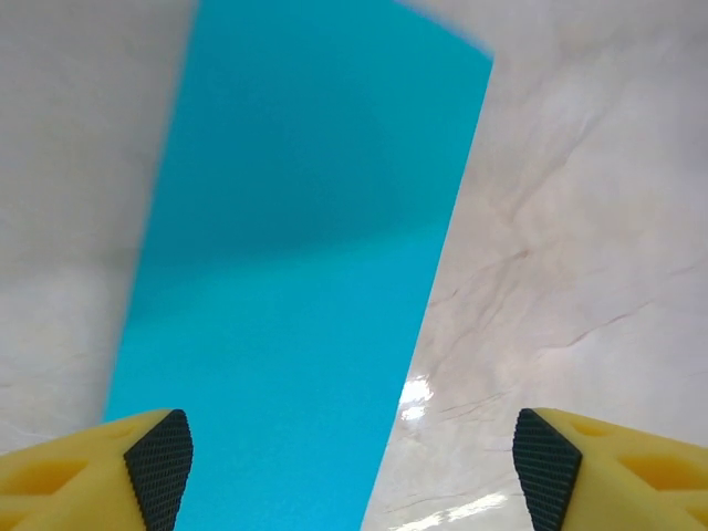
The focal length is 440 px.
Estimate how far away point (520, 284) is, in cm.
18.4
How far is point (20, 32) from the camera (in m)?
0.116
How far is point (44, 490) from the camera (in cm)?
6.9
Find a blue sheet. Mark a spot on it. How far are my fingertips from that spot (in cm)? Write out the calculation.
Where the fingertips would meet: at (351, 431), depth ≈ 9.3 cm
Blue sheet: at (325, 115), depth ≈ 14.5 cm
Ahead = object depth - fingertip depth = 14.5 - 9.3 = 5.2 cm
Right of the fingertips ≈ -0.8 cm
Down from the fingertips ≈ -8.6 cm
Total distance = √(ahead² + right² + down²) = √(5.2² + (-0.8)² + (-8.6)²) = 10.1 cm
